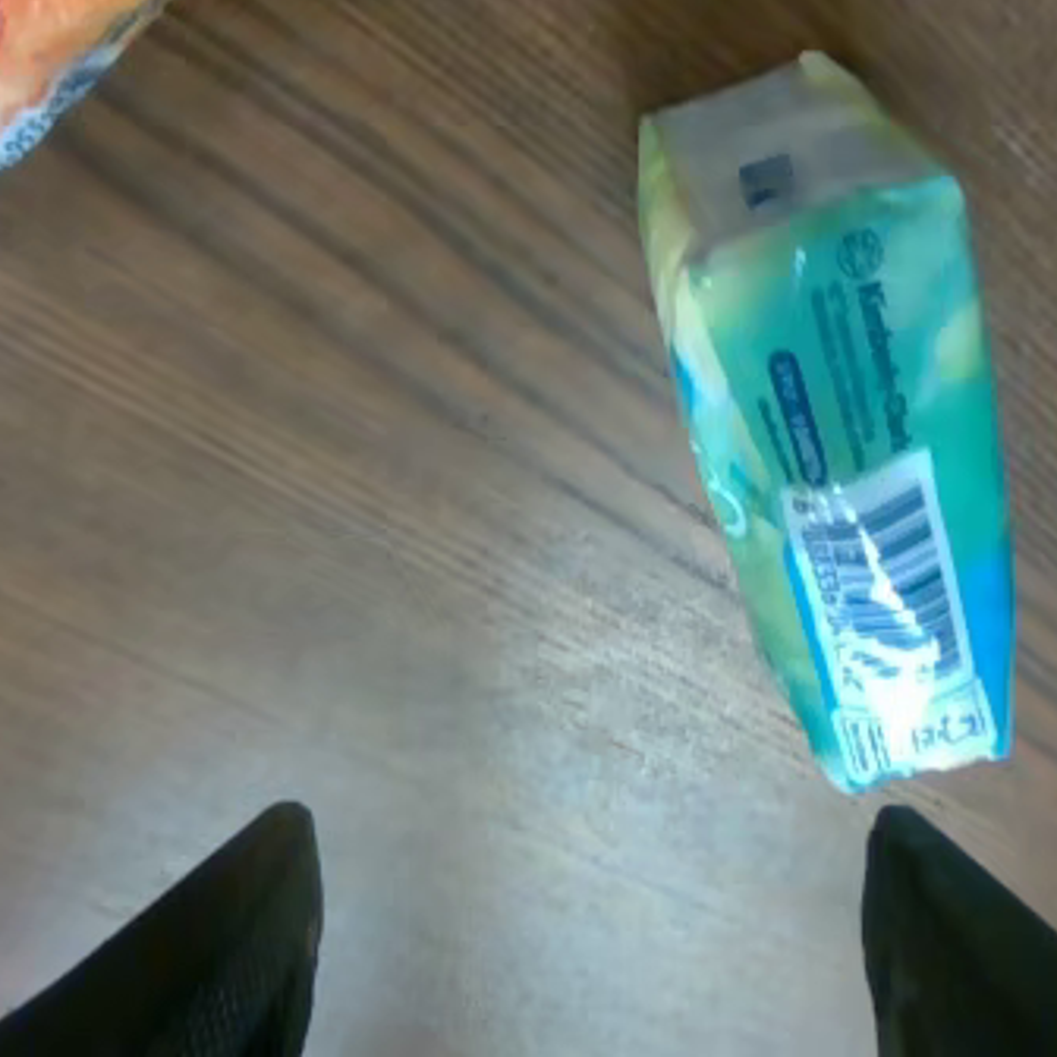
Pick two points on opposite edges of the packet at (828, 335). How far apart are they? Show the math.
True size: about 8.4 cm
Edges: (769, 73), (927, 769)
Size in pixels = sqrt((927 - 769)^2 + (769 - 73)^2) = 714 px
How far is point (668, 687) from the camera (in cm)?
18.5
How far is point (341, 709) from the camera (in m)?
0.182
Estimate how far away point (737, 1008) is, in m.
0.244
